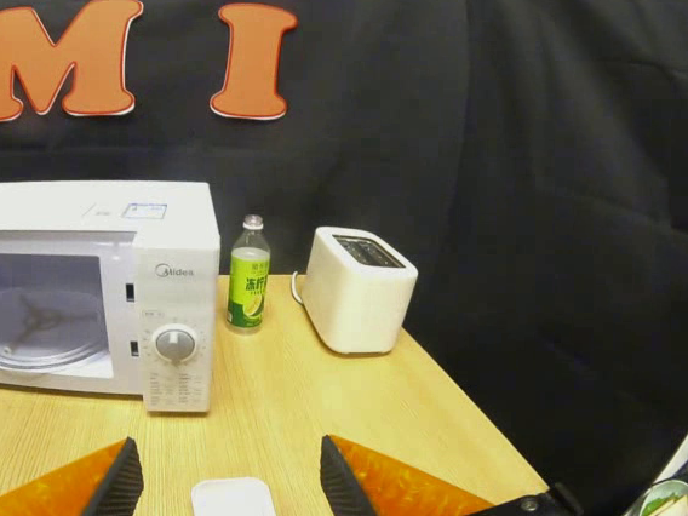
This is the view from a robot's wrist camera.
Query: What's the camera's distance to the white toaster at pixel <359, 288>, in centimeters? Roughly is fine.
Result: 58cm.
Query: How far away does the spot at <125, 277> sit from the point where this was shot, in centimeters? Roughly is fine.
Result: 33cm.
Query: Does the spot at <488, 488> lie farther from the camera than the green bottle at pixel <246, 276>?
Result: Nope.
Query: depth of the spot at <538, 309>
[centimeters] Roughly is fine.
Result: 82cm.
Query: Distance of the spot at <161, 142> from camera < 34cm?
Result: Nope.
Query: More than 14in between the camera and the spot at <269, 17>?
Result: Yep.
